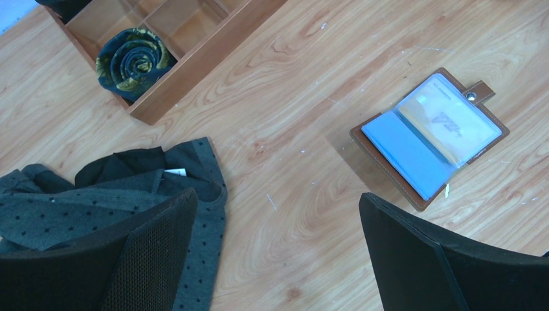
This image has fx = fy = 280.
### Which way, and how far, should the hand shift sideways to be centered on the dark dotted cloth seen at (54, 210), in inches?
Left by 9.6in

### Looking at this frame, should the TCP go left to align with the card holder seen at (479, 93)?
Nope

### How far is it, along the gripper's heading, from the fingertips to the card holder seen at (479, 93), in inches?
Around 6.7in

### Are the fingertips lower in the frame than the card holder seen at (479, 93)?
Yep

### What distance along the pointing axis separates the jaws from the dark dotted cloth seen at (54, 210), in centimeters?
Around 6.2cm

